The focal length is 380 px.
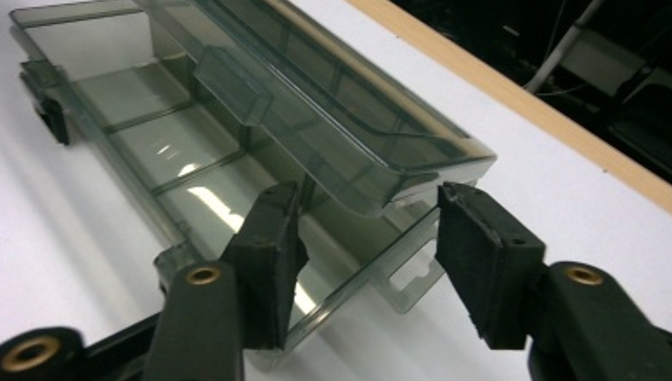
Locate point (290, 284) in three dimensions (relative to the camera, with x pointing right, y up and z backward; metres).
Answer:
(-0.010, -0.021, -0.084)

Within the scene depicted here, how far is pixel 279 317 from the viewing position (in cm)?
7.6

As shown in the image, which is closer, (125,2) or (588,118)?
(125,2)

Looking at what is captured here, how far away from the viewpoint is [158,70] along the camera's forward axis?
0.760 feet

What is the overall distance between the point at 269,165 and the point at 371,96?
0.066 m

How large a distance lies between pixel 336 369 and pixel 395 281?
4.2 cm

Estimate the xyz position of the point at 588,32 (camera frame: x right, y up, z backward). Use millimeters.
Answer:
(866, 544, -1278)

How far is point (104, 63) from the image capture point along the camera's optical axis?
0.215 metres

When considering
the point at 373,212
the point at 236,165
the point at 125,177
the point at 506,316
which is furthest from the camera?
the point at 236,165

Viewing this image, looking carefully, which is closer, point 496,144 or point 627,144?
point 496,144

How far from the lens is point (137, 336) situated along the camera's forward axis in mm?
64

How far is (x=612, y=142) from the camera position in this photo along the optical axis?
0.864 m

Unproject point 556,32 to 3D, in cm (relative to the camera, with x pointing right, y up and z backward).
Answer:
(87.0, 62.4, -146.6)

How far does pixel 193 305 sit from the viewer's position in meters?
0.060

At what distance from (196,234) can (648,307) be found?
0.240 metres

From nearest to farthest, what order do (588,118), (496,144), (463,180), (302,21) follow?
1. (463,180)
2. (302,21)
3. (496,144)
4. (588,118)

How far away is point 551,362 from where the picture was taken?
6.8 cm

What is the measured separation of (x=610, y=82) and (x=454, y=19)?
79.1cm

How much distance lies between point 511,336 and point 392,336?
89 millimetres

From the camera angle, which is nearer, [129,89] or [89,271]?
[89,271]

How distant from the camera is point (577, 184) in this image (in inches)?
10.16

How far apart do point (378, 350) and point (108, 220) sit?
128 mm

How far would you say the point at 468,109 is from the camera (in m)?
0.288
